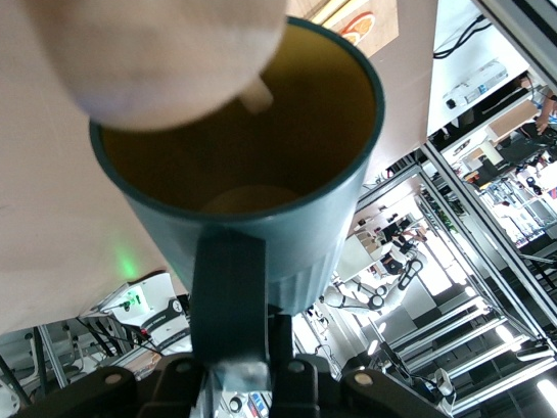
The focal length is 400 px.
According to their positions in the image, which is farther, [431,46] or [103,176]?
[431,46]

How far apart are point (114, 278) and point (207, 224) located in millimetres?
1033

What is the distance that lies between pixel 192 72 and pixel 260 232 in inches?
1.76

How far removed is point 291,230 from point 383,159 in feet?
4.82

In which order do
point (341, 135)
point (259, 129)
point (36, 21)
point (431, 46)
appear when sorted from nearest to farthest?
point (36, 21) < point (341, 135) < point (259, 129) < point (431, 46)

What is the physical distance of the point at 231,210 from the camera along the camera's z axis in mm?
189

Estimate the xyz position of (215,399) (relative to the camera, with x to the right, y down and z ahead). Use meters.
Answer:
(-0.021, 0.063, 0.132)

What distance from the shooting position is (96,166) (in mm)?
554

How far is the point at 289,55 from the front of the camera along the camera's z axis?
0.428ft

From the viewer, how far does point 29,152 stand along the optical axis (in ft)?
1.51

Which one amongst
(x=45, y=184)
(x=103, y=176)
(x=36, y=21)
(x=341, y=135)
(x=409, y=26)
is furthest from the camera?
(x=409, y=26)

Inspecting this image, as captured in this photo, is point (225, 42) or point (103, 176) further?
point (103, 176)

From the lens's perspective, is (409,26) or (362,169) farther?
(409,26)

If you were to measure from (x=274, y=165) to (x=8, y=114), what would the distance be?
14.12 inches

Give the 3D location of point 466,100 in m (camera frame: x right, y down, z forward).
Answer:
(0.599, -0.345, 1.255)

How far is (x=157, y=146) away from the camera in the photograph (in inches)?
5.70

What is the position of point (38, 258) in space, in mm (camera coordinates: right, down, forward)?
(-430, 88, 700)

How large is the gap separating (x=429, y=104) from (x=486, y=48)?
21.5cm

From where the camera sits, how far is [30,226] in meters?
0.60

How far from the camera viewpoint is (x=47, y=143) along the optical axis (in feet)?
1.52

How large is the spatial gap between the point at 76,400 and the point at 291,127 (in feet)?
0.38

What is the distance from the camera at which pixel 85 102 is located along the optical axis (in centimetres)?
10.2

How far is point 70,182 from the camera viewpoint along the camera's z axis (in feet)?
1.82
